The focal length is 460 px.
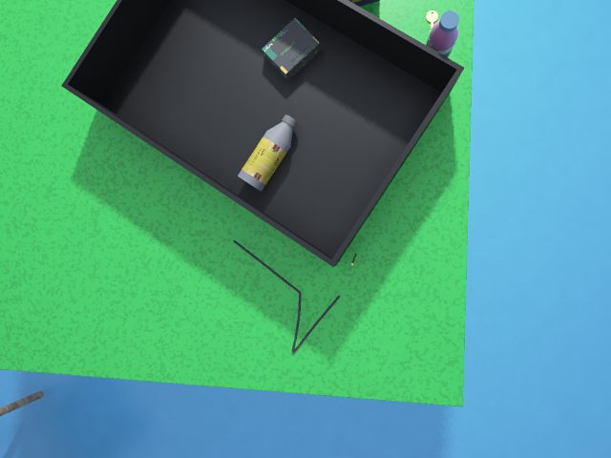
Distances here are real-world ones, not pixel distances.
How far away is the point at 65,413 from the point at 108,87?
1.435m

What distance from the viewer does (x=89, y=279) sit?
3.079 feet

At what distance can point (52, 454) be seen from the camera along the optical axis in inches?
70.47

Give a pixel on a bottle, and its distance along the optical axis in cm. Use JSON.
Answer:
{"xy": [268, 154], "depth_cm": 85.5}

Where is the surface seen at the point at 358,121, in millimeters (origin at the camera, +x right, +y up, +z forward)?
(104, 211, 894)

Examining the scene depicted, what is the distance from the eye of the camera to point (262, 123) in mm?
915

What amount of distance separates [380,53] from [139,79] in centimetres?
49.5

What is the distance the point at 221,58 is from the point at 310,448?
4.582 ft

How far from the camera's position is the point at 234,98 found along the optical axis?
924 mm

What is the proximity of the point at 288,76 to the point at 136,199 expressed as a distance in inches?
15.70

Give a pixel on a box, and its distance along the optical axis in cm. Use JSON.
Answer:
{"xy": [291, 49], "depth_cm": 88.3}

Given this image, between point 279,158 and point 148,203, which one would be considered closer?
point 279,158

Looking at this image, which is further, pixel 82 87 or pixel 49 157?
pixel 49 157

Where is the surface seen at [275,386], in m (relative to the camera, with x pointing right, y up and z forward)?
(-0.058, -0.307, 0.884)

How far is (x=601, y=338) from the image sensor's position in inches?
62.89

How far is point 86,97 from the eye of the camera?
32.79 inches

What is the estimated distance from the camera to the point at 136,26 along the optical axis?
90.9 cm

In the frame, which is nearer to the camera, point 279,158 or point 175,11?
point 279,158

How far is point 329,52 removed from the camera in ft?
2.981
